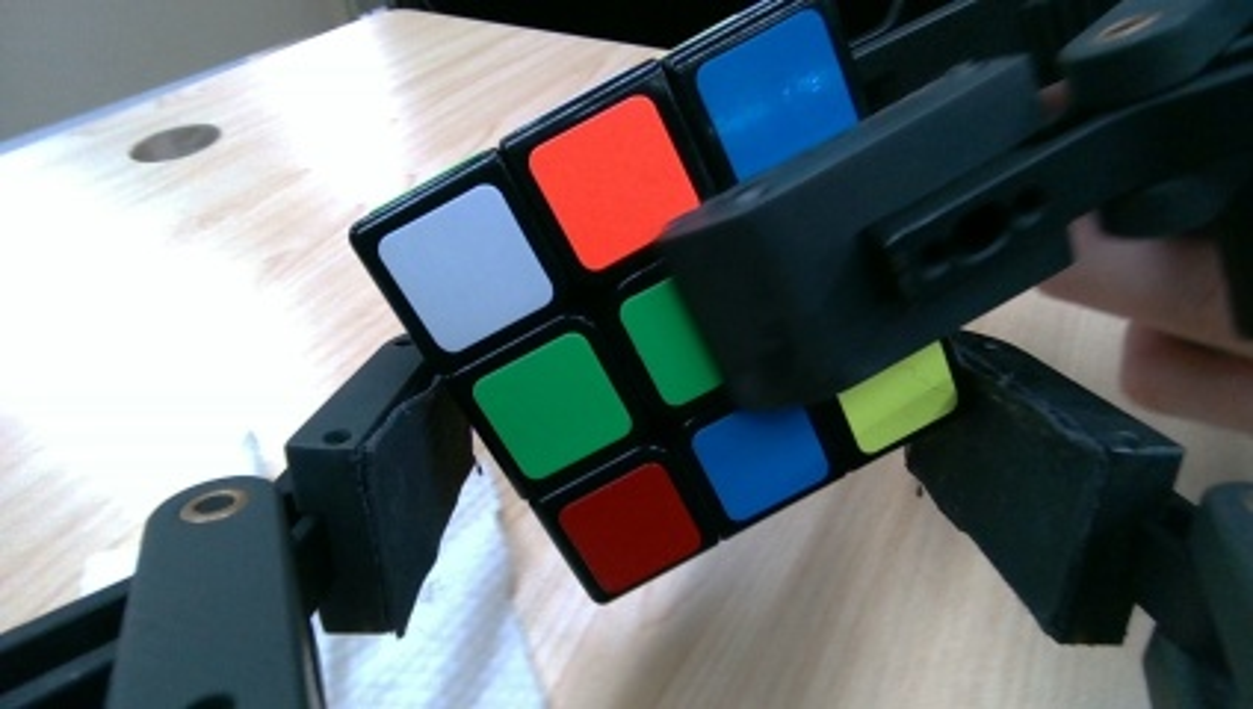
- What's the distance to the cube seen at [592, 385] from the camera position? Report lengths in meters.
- Roughly 0.081 m from the viewpoint.
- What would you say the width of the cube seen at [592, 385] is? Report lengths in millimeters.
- About 16 mm, judging by the image.
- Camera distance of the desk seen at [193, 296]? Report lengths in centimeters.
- Close to 26.4 cm.
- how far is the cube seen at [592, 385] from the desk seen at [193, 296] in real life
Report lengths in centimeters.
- I'd say 25.5 cm.
